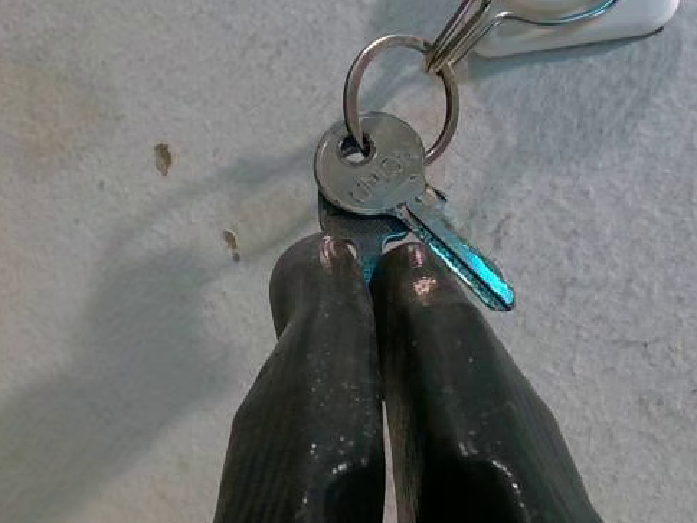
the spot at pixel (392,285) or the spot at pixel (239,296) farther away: spot at pixel (239,296)
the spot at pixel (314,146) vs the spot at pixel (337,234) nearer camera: spot at pixel (337,234)
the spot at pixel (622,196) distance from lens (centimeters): 13
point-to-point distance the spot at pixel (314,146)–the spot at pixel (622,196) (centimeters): 7
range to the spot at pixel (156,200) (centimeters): 18
